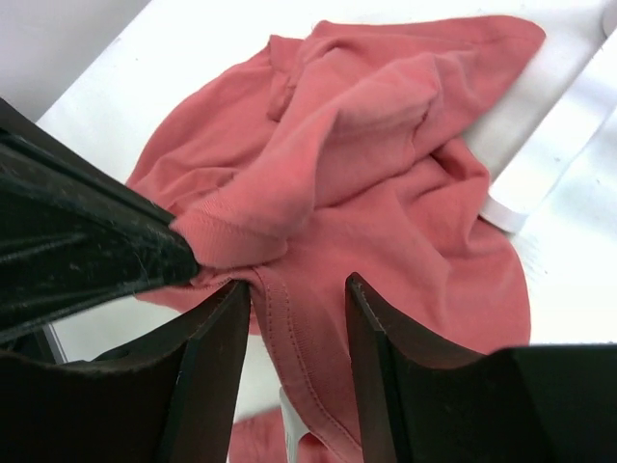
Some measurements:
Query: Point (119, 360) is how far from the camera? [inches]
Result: Estimated at 2.8 inches.
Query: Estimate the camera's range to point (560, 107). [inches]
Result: About 9.4 inches from the camera.
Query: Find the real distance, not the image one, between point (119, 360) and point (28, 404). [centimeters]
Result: Approximately 3.2 centimeters.
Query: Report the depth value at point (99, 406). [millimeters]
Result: It's about 49 millimeters away.
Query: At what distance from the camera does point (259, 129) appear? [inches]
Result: Maybe 13.4 inches.
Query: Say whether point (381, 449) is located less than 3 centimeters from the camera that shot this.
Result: no
